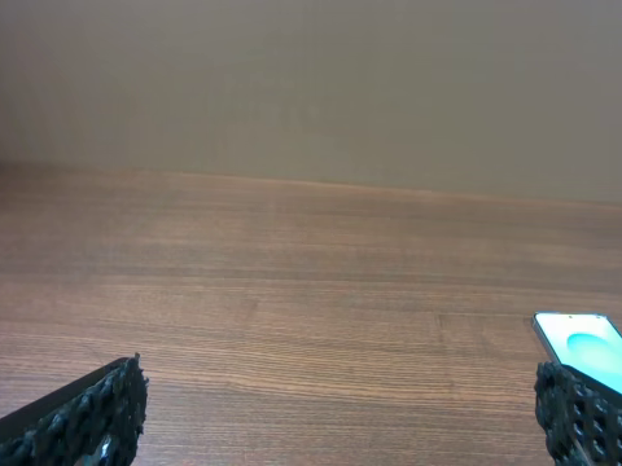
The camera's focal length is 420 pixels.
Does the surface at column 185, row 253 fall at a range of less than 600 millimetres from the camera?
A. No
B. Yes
B. Yes
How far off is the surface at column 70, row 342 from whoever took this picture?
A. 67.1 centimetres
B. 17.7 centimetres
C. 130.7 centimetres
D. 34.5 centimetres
D. 34.5 centimetres
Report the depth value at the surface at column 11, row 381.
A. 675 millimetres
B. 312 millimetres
B. 312 millimetres
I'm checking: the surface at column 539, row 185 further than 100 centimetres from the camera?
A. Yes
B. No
B. No
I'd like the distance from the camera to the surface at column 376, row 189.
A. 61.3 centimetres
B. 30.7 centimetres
A. 61.3 centimetres
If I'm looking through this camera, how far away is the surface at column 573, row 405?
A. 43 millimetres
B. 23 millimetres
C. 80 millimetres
C. 80 millimetres
